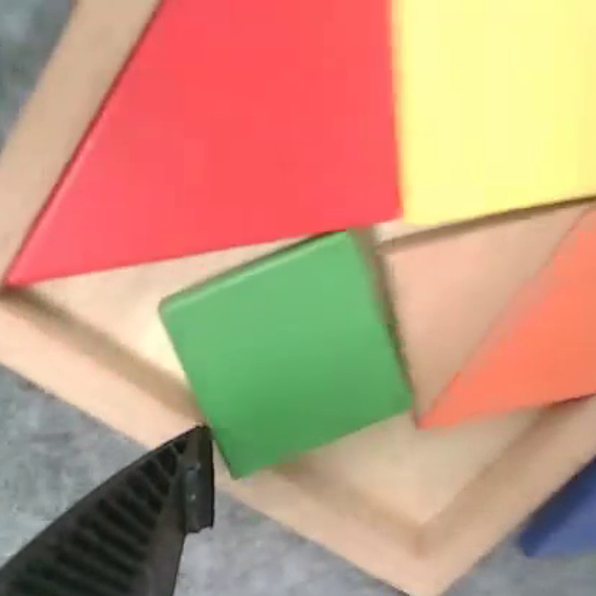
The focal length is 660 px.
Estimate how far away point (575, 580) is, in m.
0.158
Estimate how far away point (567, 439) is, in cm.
13.1
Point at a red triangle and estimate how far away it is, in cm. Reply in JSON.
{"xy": [223, 130], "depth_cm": 10.6}
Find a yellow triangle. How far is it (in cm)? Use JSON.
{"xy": [528, 101], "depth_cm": 10.7}
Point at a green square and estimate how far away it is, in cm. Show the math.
Pixel: (288, 356)
Endpoints: (192, 390), (391, 311)
Size in pixels = √((391 - 192)² + (390 - 311)²) = 214 px
Real size ≈ 4.0 cm
Distance = focal length × real size / size in pixels = 660 × 4.0 / 214 = 12.3 cm
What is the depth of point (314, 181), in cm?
10.9
